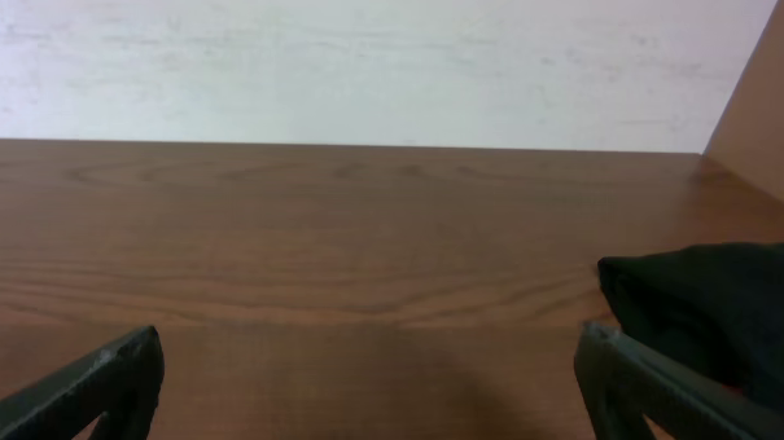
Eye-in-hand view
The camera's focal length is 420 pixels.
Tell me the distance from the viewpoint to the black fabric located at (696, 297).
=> 278 mm
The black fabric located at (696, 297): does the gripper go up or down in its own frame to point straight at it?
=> down
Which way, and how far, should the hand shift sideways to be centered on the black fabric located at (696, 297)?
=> 220 mm right
